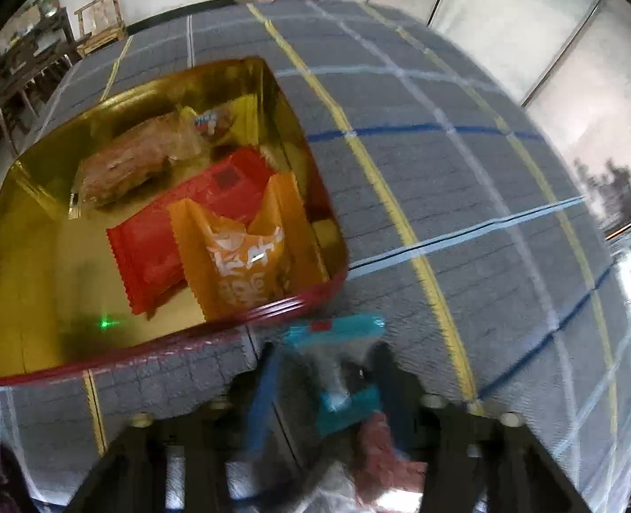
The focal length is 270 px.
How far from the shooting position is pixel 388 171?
0.185 metres

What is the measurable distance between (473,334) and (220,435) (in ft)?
0.498

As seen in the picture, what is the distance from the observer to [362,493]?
0.257 ft

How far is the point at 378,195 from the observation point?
0.175 m

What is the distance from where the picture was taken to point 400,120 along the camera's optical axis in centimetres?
21.2

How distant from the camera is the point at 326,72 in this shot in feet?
0.758

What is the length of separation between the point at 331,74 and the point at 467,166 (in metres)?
0.157

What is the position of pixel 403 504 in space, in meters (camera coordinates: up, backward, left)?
(-0.096, -0.069, -0.034)

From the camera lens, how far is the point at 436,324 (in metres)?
0.146

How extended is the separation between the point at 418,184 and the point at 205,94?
6.70 inches

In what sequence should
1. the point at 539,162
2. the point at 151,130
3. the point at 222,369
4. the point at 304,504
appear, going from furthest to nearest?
the point at 539,162, the point at 151,130, the point at 222,369, the point at 304,504

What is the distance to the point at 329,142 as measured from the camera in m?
0.190

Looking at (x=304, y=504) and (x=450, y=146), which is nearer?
(x=304, y=504)

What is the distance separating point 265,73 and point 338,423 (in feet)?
0.708

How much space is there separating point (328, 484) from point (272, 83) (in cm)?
21.7

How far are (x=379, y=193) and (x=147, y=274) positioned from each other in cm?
15.0

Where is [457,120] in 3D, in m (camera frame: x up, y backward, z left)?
(0.144, -0.229, -0.144)

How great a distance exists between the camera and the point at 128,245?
0.425ft

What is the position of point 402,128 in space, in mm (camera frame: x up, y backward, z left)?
(112, -208, -73)

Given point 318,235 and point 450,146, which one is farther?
point 450,146

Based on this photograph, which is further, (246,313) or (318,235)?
(318,235)

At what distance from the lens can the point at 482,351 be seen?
0.142 meters

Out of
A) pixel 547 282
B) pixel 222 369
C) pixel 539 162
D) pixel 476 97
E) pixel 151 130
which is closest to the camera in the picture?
pixel 222 369
